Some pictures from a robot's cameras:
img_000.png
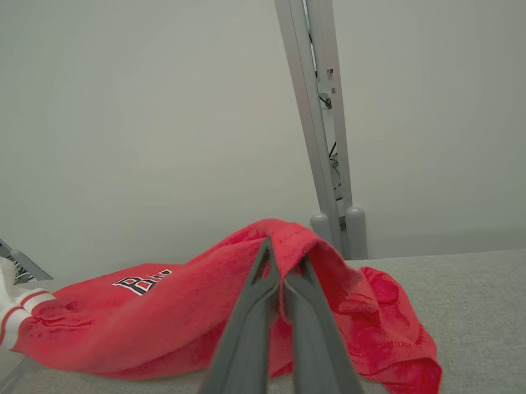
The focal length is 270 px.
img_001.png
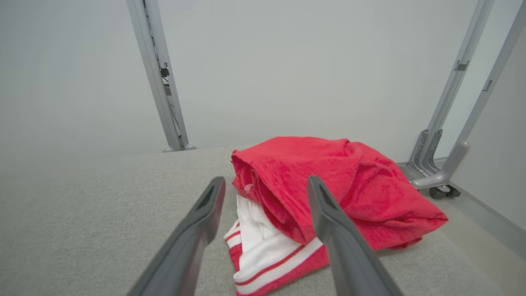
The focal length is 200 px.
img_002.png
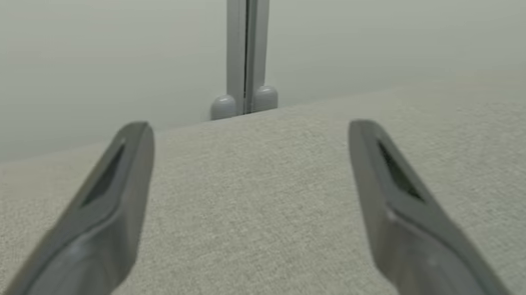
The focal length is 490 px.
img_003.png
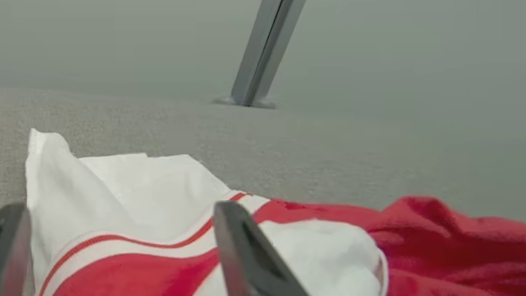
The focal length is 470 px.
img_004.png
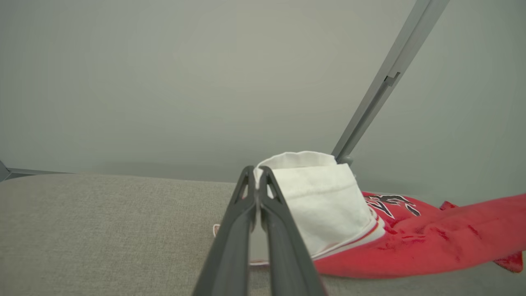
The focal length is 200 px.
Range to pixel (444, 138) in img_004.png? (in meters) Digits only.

0.641

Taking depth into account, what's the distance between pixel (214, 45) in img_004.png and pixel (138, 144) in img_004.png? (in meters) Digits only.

0.326

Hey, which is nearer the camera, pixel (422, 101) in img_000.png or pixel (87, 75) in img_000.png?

pixel (422, 101) in img_000.png

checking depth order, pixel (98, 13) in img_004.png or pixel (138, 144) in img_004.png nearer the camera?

pixel (98, 13) in img_004.png

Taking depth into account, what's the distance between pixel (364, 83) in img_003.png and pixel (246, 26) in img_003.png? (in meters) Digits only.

0.249

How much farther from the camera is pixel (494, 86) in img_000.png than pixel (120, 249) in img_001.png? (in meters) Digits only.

0.111

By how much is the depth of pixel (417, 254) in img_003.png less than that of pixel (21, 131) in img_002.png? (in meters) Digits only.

0.392

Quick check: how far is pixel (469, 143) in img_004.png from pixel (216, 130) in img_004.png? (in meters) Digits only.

0.843

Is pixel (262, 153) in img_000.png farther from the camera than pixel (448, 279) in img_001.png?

yes

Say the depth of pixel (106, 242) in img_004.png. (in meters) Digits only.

0.202

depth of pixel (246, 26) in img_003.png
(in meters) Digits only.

0.726

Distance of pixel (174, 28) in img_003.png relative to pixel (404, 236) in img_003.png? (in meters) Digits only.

0.533

